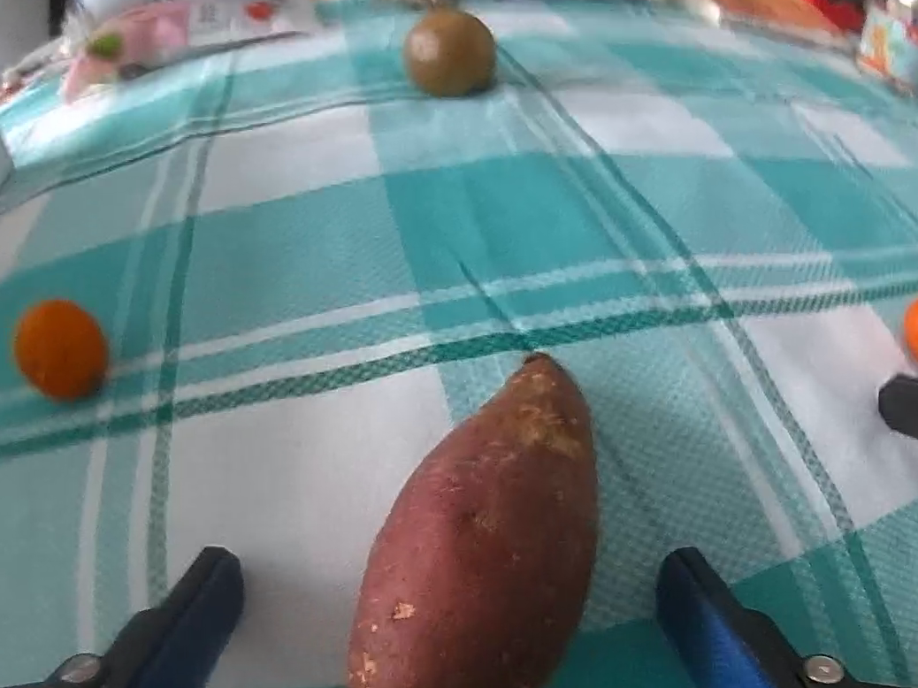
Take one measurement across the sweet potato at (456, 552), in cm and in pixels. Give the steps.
Actual size ≈ 3.9 cm
Edges: (380, 528), (588, 594)
Apparent size = √((588 - 380)² + (594 - 528)²) = 218 px
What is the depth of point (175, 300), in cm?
16.8
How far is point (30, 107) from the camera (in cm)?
33.8
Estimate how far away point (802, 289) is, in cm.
16.6
